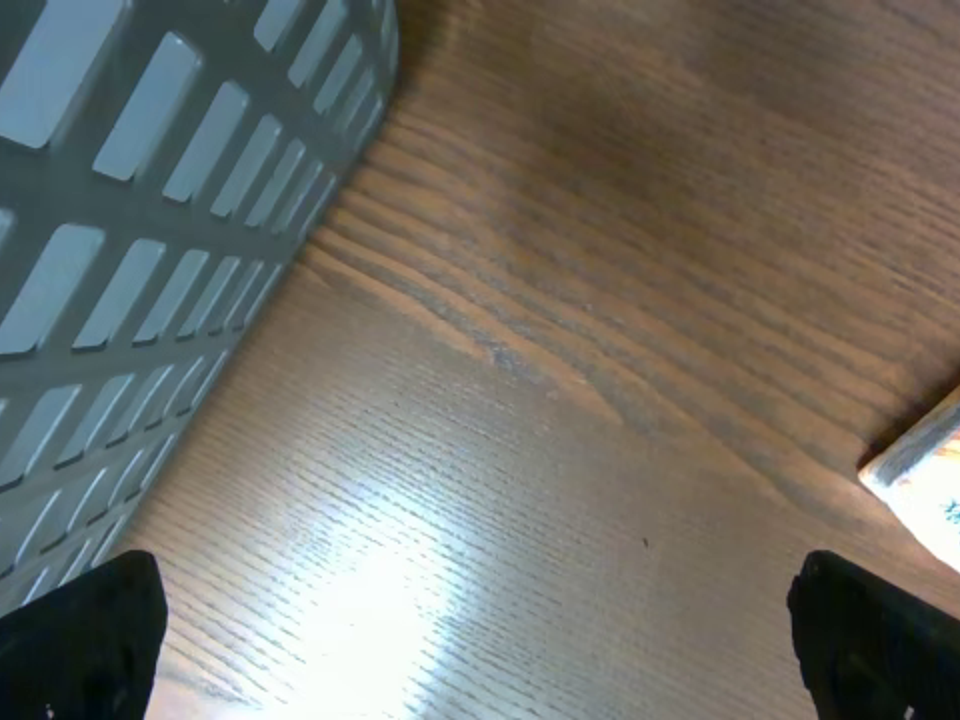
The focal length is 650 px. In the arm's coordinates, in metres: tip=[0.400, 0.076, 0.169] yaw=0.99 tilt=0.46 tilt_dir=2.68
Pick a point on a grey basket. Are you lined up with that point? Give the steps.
Grey basket: at (95, 149)
Where the gripper would land: (493, 440)
Gap right in the picture ≈ -0.061 m
Gap up in the picture ≈ 0.068 m
Picture right, in the arm's axes = (cos(yaw), sin(yaw)) = (cos(0.99), sin(0.99)) = (0.549, 0.836)
Picture up, in the arm's axes = (-sin(yaw), cos(yaw)) = (-0.836, 0.549)
Move = gap right × picture right + gap up × picture up = -0.061 × (0.549, 0.836) + 0.068 × (-0.836, 0.549) = (-0.090, -0.014) m
Target = tip + move = (0.400, 0.076) + (-0.090, -0.014) = (0.310, 0.062) m
Length of the move = √((-0.090)² + (-0.014)²) = 0.091 m
Lined up (within 0.02 m)? 0.091 ≥ 0.02, so no
